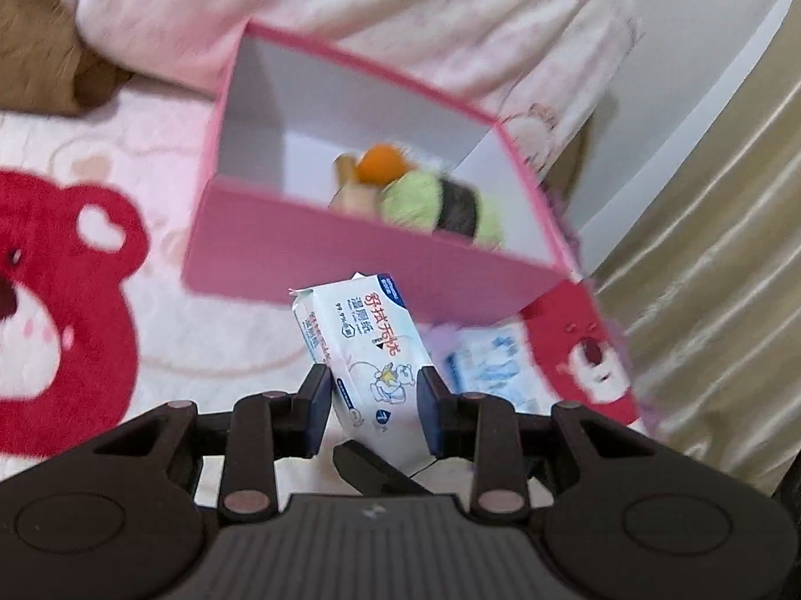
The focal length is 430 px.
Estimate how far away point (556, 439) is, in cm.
8.3
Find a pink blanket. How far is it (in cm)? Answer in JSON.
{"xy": [510, 13], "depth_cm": 39.1}
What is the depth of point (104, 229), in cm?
27.1
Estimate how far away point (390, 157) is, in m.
0.392
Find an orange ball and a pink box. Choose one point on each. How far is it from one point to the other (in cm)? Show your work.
Orange ball: at (384, 162), depth: about 39.1 cm
Pink box: at (300, 102), depth: about 39.4 cm
Difference in the image plane: about 10.4 cm
Depth difference = 39.4 - 39.1 = 0.3 cm
Straight-line distance = sqrt(difference in the image plane^2 + depth difference^2) = sqrt(10.4^2 + 0.3^2) = 10.4 cm
